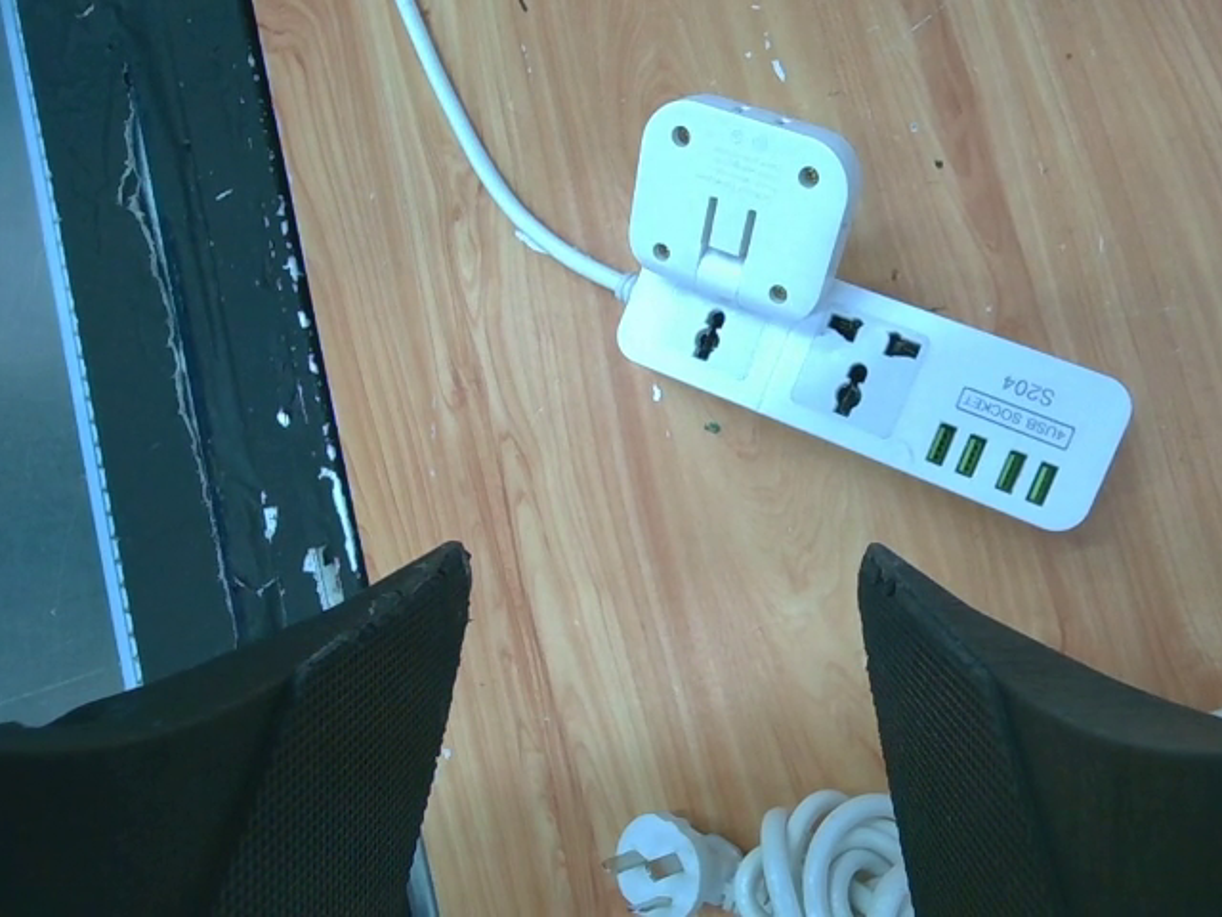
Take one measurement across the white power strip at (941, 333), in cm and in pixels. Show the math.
Real size ≈ 15.9 cm
Edges: (633, 207), (1130, 410)
Size in pixels = √((1130 − 633)² + (410 − 207)²) = 537 px
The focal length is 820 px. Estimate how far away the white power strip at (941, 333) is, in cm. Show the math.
Distance from the camera = focal length × real size ÷ size in pixels = 820 × 15.9 ÷ 537 = 24.3 cm
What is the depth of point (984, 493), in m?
0.247
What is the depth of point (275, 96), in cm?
35.4
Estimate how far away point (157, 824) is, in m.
0.063
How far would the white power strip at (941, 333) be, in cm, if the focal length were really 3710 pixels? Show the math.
Distance from the camera = focal length × real size ÷ size in pixels = 3710 × 15.9 ÷ 537 = 109.8 cm
